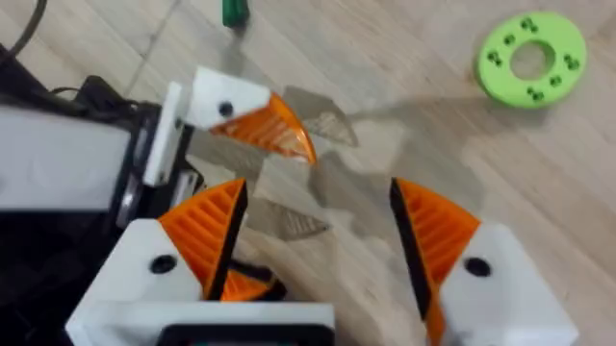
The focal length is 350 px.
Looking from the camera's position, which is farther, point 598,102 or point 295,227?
point 295,227

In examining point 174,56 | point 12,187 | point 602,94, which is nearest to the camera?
point 12,187

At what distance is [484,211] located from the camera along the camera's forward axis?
1.239 ft

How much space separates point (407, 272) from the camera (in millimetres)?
409

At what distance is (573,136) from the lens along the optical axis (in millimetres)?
346

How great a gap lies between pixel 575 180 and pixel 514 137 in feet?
0.237

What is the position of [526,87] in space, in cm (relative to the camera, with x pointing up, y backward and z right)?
(7.5, -32.9, 20.0)

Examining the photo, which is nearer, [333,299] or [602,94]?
[602,94]

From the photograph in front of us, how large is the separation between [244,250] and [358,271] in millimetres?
147

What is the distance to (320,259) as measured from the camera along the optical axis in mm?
433

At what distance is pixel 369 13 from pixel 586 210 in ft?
0.982

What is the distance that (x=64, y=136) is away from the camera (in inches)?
7.88

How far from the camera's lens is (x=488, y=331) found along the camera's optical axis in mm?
98

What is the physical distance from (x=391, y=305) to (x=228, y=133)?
0.303 m

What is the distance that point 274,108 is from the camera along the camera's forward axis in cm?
23.1

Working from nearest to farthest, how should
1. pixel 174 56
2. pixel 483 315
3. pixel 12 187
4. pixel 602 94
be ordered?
pixel 483 315, pixel 12 187, pixel 602 94, pixel 174 56

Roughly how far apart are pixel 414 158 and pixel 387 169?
0.104 ft

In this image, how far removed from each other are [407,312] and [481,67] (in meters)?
0.286

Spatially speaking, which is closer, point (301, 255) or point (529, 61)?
point (529, 61)

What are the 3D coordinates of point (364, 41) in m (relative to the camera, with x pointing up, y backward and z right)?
(0.134, -0.374, 0.055)

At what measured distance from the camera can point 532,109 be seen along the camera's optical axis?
34.9 cm

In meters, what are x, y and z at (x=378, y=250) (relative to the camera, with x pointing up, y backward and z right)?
(-0.097, -0.413, 0.078)

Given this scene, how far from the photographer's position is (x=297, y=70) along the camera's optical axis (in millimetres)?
396
